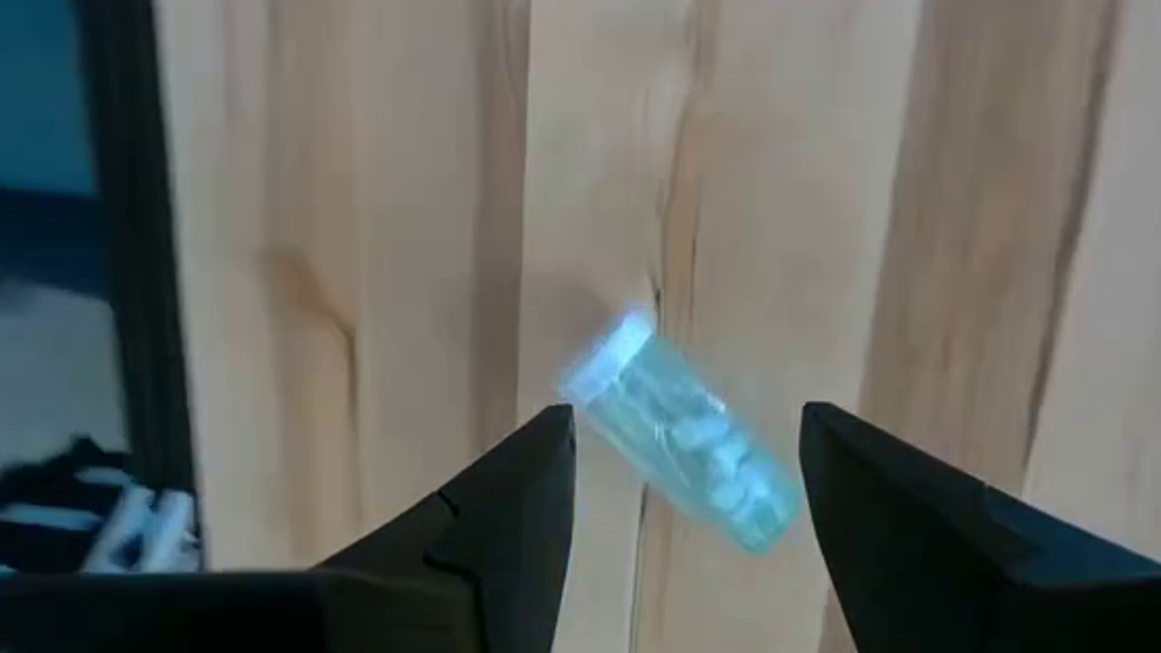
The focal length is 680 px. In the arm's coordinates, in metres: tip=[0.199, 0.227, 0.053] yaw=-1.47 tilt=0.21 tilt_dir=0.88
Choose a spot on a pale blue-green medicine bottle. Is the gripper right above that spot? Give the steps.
Pale blue-green medicine bottle: at (708, 458)
Where the gripper would land: (716, 336)
Error right in the image ≈ -0.001 m
Error up in the image ≈ -0.028 m
Image right, in the arm's axes = (cos(yaw), sin(yaw)) = (cos(-1.47), sin(-1.47)) = (0.101, -0.995)
Image up, in the arm's axes = (-sin(yaw), cos(yaw)) = (0.995, 0.101)
Move = error right × image right + error up × image up = -0.001 × (0.101, -0.995) + (-0.028) × (0.995, 0.101) = (-0.028, -0.002) m
Target = tip + move = (0.199, 0.227) + (-0.028, -0.002) = (0.171, 0.225) m
Distance to move = √((-0.028)² + (-0.002)²) = 0.028 m
Lined up (within 0.02 m)? 0.028 ≥ 0.02, so no
